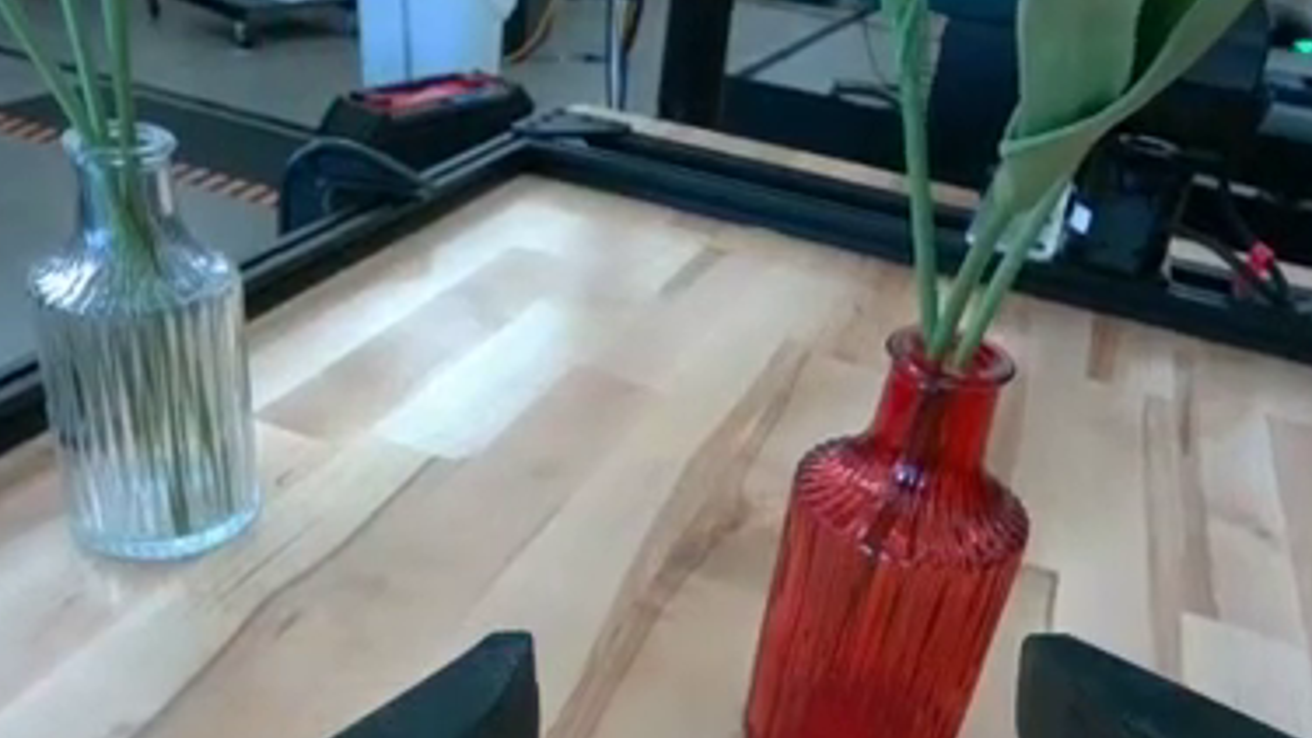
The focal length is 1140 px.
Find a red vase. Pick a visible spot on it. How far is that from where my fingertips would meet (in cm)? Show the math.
Where the fingertips would meet: at (786, 680), depth ≈ 11.0 cm
Red vase: at (907, 526), depth ≈ 26.2 cm
Ahead = object depth − fingertip depth = 26.2 − 11.0 = 15.2 cm
Right of the fingertips ≈ 4.2 cm
Down from the fingertips ≈ -0.9 cm
Distance = √(ahead² + right² + down²) = √(15.2² + 4.2² + (-0.9)²) = 15.8 cm
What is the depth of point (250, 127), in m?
3.296
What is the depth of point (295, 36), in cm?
420.2
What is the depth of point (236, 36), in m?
4.098
